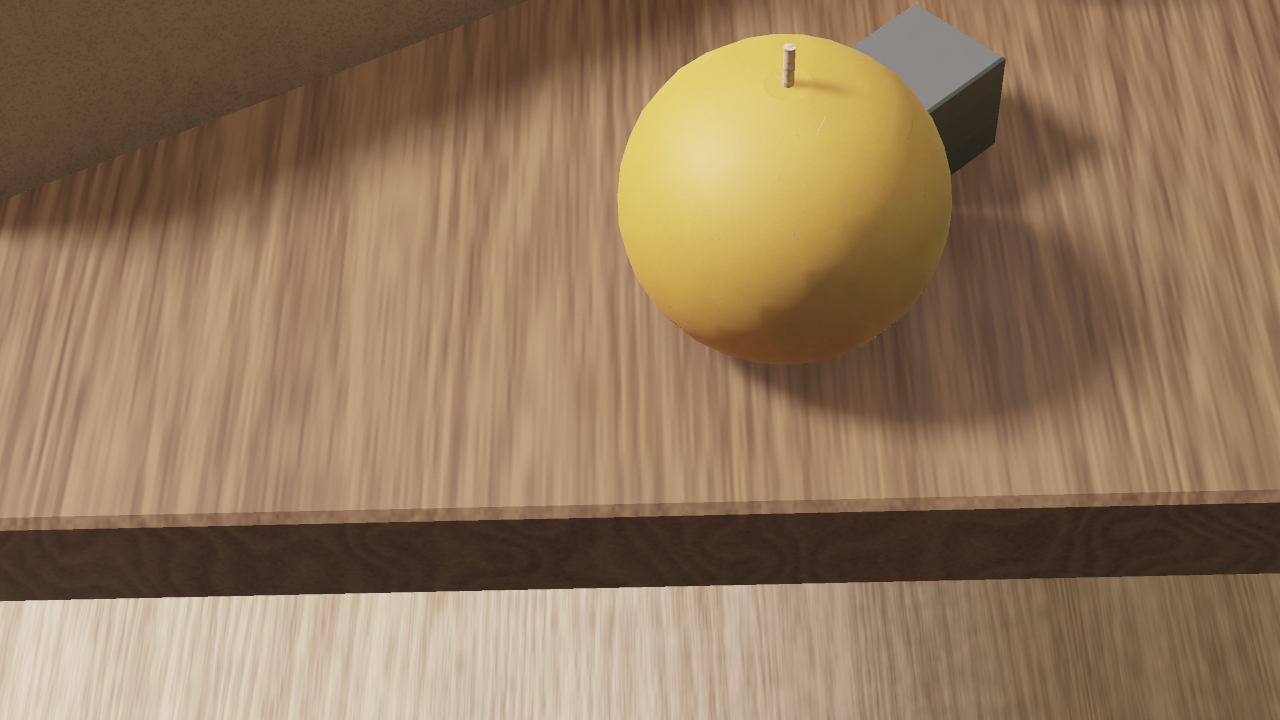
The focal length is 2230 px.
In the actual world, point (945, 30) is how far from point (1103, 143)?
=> 51 millimetres
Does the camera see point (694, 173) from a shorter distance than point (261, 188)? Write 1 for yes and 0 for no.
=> 1
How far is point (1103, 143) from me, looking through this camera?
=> 551 millimetres
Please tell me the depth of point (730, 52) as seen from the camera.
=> 480 millimetres
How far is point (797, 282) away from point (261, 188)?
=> 154 millimetres
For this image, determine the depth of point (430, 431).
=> 495 millimetres
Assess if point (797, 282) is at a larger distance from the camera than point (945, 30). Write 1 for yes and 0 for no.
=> 0
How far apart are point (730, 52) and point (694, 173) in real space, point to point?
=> 33 millimetres
